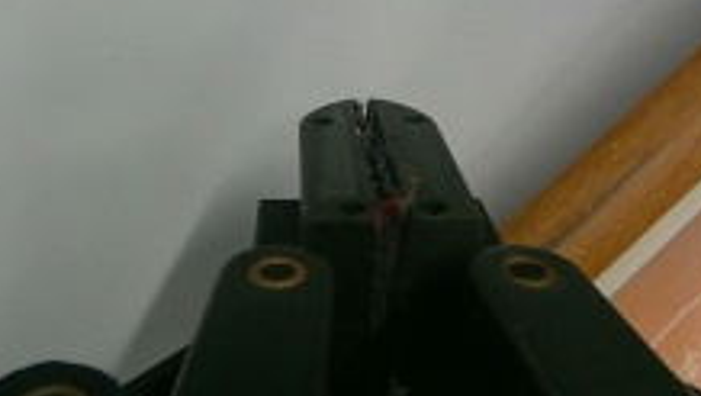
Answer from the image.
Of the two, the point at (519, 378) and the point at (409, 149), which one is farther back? the point at (409, 149)
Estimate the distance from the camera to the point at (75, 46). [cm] 13.0 cm
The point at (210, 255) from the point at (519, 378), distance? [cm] 6.4 cm
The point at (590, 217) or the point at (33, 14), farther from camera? the point at (33, 14)
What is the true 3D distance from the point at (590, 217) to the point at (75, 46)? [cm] 9.7 cm
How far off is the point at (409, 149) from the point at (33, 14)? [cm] 8.6 cm
